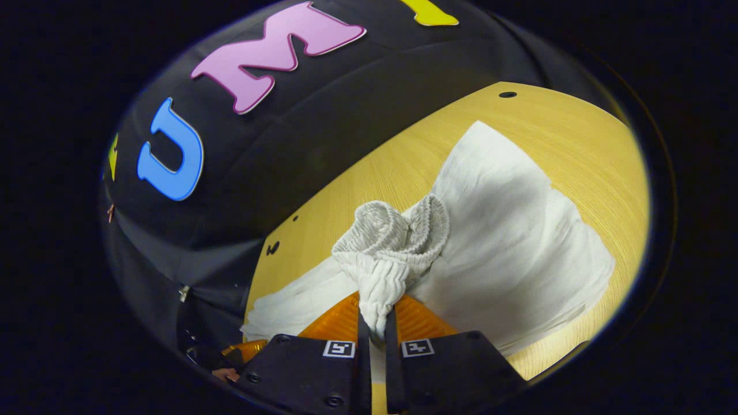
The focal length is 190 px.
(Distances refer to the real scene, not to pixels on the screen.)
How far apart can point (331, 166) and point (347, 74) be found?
1.050 ft

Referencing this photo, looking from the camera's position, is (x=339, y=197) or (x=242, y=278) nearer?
(x=339, y=197)

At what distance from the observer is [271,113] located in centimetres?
35.3

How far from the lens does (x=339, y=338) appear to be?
0.247 ft

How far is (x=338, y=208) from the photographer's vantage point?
0.461 meters

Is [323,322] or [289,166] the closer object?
[323,322]

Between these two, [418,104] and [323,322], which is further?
[418,104]

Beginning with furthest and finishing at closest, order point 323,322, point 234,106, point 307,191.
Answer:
point 307,191
point 234,106
point 323,322

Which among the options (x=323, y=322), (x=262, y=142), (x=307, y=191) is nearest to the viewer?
(x=323, y=322)

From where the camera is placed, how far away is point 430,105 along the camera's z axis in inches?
18.27

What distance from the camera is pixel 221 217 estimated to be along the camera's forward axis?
1.861ft

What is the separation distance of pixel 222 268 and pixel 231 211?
37.5 centimetres

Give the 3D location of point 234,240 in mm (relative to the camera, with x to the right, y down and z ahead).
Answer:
(-612, 146, 665)

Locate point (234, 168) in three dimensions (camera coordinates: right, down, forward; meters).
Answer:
(-0.422, -0.157, 0.449)

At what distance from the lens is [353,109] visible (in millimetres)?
418

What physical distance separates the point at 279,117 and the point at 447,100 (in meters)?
0.503

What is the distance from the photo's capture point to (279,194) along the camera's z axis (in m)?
0.577

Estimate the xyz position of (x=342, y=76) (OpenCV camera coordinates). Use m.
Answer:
(-0.069, -0.379, 0.334)

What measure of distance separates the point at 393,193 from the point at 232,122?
1.544 feet

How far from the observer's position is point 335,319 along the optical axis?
3.79 inches

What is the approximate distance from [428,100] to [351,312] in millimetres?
603

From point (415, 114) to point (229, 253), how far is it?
39.65 inches

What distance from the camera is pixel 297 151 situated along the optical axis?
47.2 cm
